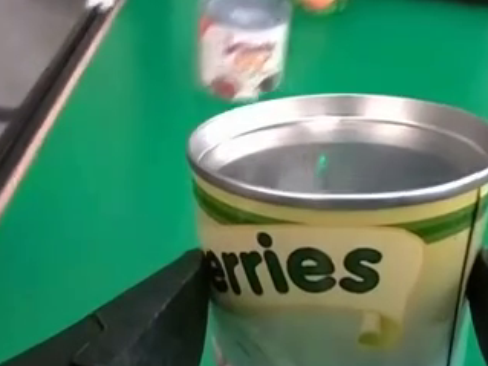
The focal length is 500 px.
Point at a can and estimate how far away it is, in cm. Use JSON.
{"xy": [343, 179], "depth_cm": 10.8}
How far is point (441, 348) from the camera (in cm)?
9.3
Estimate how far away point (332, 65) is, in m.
0.424
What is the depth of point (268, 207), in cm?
8.0
